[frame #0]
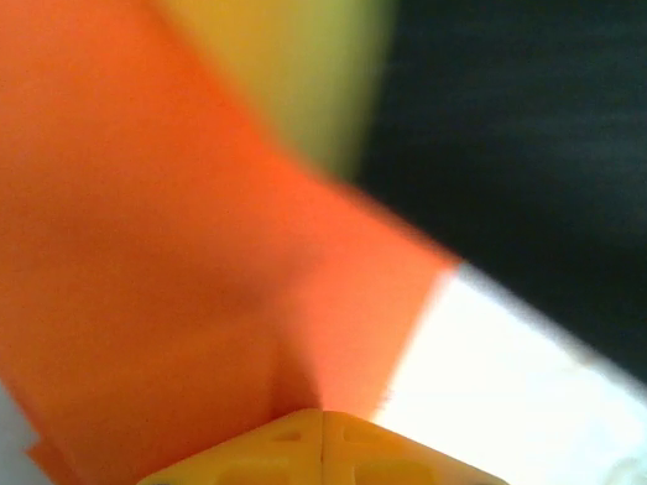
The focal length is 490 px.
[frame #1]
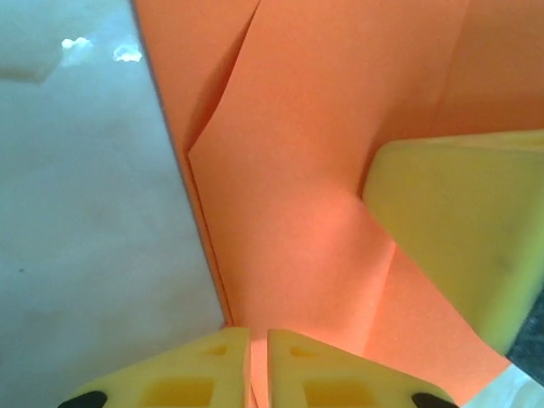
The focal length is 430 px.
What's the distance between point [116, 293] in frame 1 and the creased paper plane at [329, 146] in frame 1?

5.5 centimeters

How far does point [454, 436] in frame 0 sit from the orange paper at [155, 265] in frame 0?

9.7 centimeters

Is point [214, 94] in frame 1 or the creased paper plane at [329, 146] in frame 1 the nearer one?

point [214, 94] in frame 1

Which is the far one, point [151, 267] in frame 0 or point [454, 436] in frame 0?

point [454, 436] in frame 0

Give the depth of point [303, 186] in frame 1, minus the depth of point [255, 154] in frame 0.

2.4 centimeters

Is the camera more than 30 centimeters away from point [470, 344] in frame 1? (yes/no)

no

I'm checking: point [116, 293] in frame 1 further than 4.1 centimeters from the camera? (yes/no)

yes

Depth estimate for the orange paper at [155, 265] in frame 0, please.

6.8 centimeters

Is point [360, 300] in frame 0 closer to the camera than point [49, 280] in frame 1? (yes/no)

no

